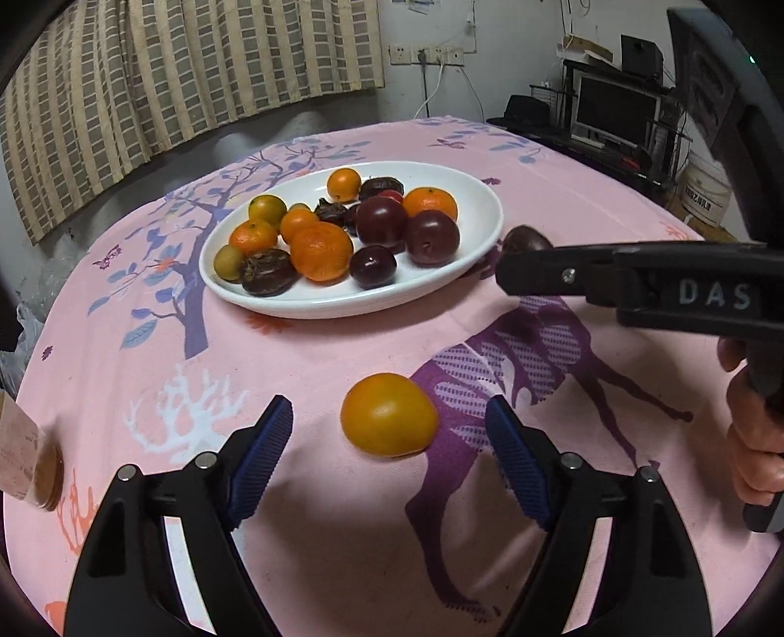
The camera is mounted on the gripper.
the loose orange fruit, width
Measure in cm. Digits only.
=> 4.0
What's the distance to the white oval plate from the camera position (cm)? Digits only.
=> 24.0
